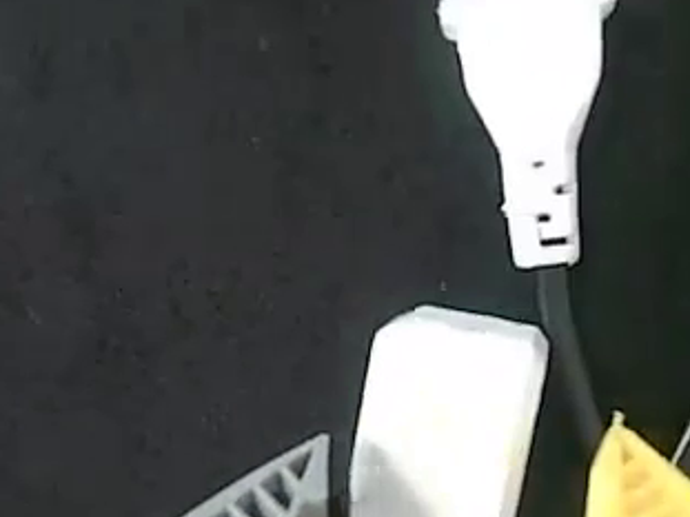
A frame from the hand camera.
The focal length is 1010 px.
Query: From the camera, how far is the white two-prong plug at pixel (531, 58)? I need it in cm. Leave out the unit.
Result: 13.6
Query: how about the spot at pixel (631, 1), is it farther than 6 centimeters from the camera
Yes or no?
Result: yes
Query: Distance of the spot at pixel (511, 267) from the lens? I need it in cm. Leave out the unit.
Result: 14.6
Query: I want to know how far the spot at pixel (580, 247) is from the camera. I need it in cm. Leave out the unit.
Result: 14.4
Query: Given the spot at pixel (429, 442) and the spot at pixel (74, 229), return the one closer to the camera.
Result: spot at pixel (429, 442)
